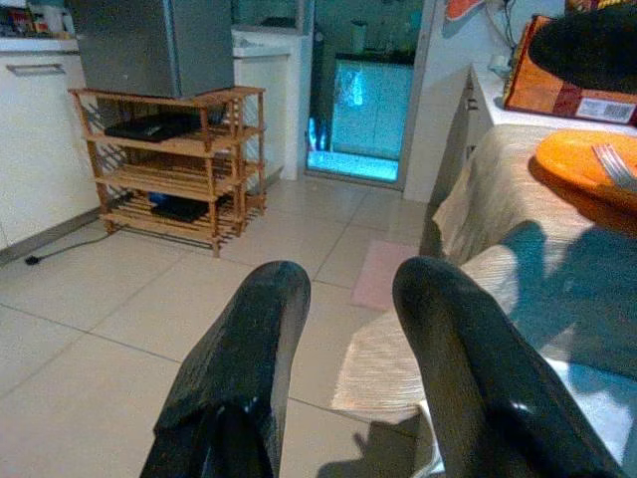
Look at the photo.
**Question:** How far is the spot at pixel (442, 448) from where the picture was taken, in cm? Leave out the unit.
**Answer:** 7.4

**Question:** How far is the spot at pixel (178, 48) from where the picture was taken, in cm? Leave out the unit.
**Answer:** 123.8

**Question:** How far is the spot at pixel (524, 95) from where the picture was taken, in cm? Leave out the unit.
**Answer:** 61.2

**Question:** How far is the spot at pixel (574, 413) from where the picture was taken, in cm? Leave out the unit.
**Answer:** 6.0

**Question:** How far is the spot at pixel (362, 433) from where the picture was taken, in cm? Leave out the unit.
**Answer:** 91.5

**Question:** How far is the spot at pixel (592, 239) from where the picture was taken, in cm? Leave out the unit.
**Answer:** 23.0

